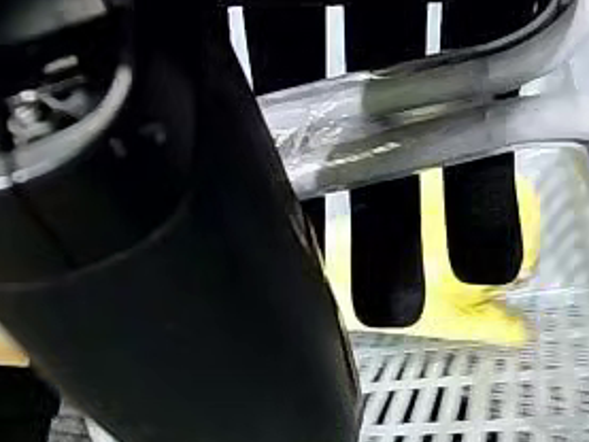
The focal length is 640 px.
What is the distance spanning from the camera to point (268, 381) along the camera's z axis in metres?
0.073

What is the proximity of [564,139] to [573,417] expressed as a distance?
0.859ft

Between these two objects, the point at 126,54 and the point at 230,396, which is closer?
the point at 126,54

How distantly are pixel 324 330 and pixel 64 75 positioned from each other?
0.041 metres

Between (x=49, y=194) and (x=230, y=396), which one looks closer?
(x=49, y=194)

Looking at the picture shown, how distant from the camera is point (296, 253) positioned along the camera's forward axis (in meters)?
0.069

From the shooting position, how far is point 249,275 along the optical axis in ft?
0.210

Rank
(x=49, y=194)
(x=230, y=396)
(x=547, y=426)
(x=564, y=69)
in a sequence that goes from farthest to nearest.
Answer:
(x=547, y=426)
(x=564, y=69)
(x=230, y=396)
(x=49, y=194)

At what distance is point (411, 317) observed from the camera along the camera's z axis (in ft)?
0.433

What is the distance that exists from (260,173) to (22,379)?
66.2cm

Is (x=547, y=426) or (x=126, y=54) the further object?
(x=547, y=426)

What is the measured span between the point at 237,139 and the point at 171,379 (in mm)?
26

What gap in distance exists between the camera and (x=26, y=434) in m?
0.662

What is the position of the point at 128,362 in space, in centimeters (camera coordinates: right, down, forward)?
(-1.6, 1.4, 6.5)

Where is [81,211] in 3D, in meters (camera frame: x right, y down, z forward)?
(-0.017, -0.001, 0.052)

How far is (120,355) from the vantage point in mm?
64

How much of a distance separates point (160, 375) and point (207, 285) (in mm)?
12

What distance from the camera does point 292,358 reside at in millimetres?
73

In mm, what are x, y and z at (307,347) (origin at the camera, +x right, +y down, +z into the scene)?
(2, 15, 75)

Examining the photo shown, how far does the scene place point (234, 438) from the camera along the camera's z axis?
0.254 ft

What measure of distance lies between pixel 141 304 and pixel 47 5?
2.7cm

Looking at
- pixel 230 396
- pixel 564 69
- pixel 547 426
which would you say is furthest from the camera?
pixel 547 426

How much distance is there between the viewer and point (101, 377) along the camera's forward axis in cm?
6.7
